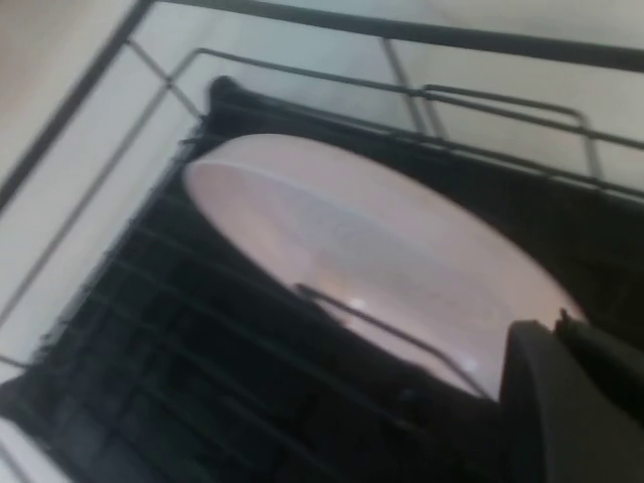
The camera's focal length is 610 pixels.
**Let me know the depth of the spot at (x=488, y=240). Report lengths in cm. No need to be exact.**
18

**Tell me how far into the scene the spot at (x=117, y=246) sits, measured from the camera. Report lengths in cm. No need to be exact.**
47

**How far off is the spot at (x=556, y=350) from whoever took this picture (cm)? No need to be exact.**
10

**Tell me if the spot at (x=356, y=90) is beyond 20 cm from the camera.**
Yes

**If you measured straight from the spot at (x=556, y=350) to the spot at (x=488, y=240) with a ruler, what would you get (cm)? No need to be exact.**
9

**How much distance separates the camera from the spot at (x=322, y=332) (cm)? No need to be exact.**
36

**Depth to the spot at (x=356, y=355), please. Report lengths in cm. No need to be exact.**
35

